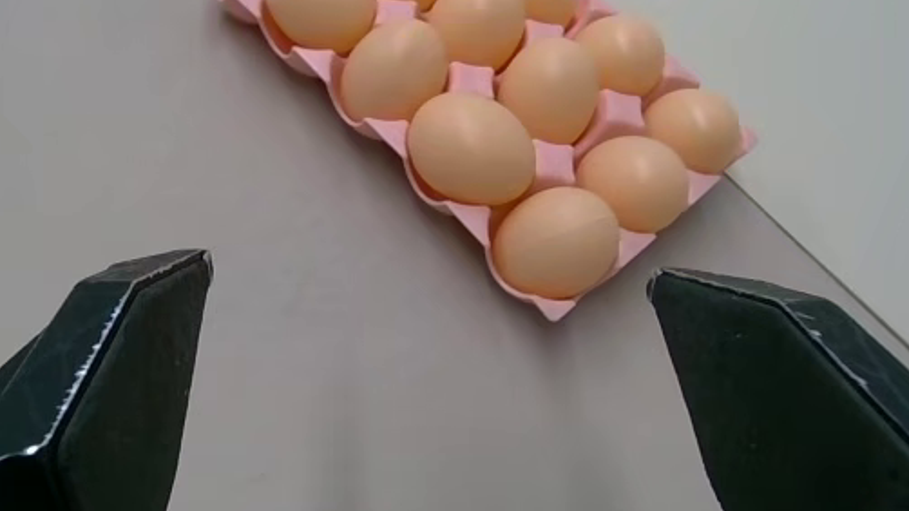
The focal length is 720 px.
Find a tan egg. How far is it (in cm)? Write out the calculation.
Position in the image: (694, 122)
Edge pixels: (662, 96), (736, 157)
Size in the image = sqrt((736 - 662)^2 + (157 - 96)^2) = 96 px
Real size: about 3.8 cm
Depth = focal length * real size / size in the image = 720 * 3.8 / 96 = 28.5 cm
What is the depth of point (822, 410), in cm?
6.7
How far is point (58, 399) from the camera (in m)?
0.060
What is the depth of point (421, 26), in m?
0.278
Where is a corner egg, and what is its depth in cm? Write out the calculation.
Position in the image: (397, 67)
Edge pixels: (343, 71), (447, 68)
Size in the image = sqrt((447 - 343)^2 + (71 - 68)^2) = 104 px
Real size: about 4.0 cm
Depth = focal length * real size / size in the image = 720 * 4.0 / 104 = 27.7 cm
